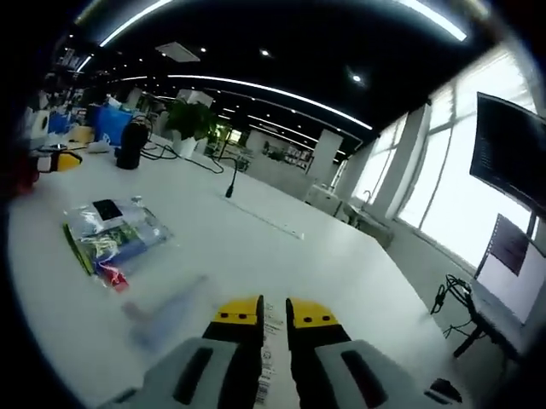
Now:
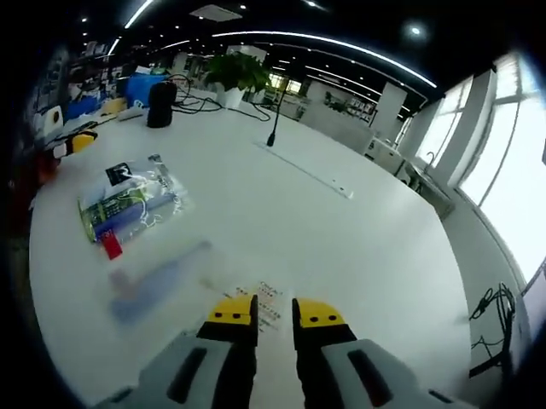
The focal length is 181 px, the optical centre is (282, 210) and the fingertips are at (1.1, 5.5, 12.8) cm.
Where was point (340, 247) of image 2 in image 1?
[306, 275]
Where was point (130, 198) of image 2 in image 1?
[124, 235]
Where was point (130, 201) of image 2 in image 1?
[125, 238]
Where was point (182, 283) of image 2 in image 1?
[191, 313]
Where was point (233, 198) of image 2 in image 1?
[213, 242]
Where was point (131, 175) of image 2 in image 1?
[121, 214]
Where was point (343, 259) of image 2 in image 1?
[311, 283]
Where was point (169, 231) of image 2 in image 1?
[165, 268]
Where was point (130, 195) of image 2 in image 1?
[124, 232]
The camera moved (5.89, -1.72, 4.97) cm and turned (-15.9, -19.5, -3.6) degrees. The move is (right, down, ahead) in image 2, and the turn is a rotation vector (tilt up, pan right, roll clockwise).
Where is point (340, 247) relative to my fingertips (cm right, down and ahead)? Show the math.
Match in image 1: (306, 275)
Lens distortion: too large to triangulate
Depth: about 25.6 cm
Right of the camera: about 8.6 cm
Down from the camera: about 5.6 cm
From the fingertips = (right, down, depth) - fingertips = (8.6, 5.6, 25.6) - (1.1, 5.5, 12.8) = (7.5, 0.1, 12.8) cm
Between the fingers? no
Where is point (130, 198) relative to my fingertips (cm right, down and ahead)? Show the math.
Match in image 1: (124, 235)
Lens distortion: noticeable, but triangulation still works here
Corrected for the turn = (124, 235) rotated by (15.9, 19.5, 3.6) degrees = (210, 178)
Shift in x = 210 - 130 = 80 px
Pixels from centre = 210 - 282 = -72 px
Depth = (focal length * move right - pixels from centre * move ahead) / shift = (181 * 5.89 - (-72) * 4.97) / 80 = (1066.09 - (-357.84)) / 80 = 1423.93 / 80 = 17.8 cm
Right of the camera: about -20.4 cm
Down from the camera: about -1.5 cm
From the fingertips = (right, down, depth) - fingertips = (-20.4, -1.5, 17.8) - (1.1, 5.5, 12.8) = (-21.5, -7.0, 5.0) cm
Between the fingers? no
